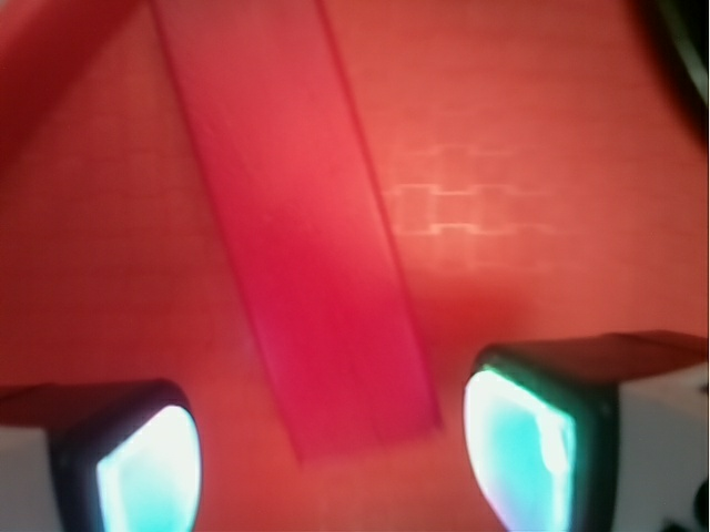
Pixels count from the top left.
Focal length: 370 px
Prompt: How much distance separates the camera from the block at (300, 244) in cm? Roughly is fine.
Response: 10 centimeters

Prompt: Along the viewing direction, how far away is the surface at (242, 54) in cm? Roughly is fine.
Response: 9 centimeters

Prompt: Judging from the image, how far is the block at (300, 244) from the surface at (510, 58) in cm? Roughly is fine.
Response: 8 centimeters

